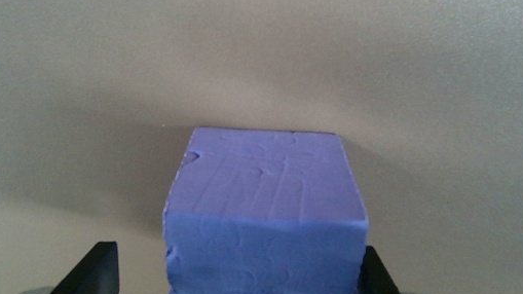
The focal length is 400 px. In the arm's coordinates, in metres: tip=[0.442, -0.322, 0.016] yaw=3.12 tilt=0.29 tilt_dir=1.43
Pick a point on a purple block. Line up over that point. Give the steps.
Purple block: pixel (263, 223)
Where the gripper would land: (236, 265)
Gap right in the picture ~ 0.013 m
Gap up in the picture ~ 0.049 m
Picture right, in the arm's axes = (cos(yaw), sin(yaw)) = (cos(3.12), sin(3.12)) = (-1.000, 0.022)
Picture up, in the arm's axes = (-sin(yaw), cos(yaw)) = (-0.022, -1.000)
Move = gap right * picture right + gap up * picture up = 0.013 * (-1.000, 0.022) + 0.049 * (-0.022, -1.000) = (-0.014, -0.049) m
New position = tip + move = (0.442, -0.322) + (-0.014, -0.049) = (0.428, -0.371) m
Length of the move = sqrt((-0.014)**2 + (-0.049)**2) = 0.051 m
Already lined up (within 0.02 m)? 0.051 >= 0.02, so no
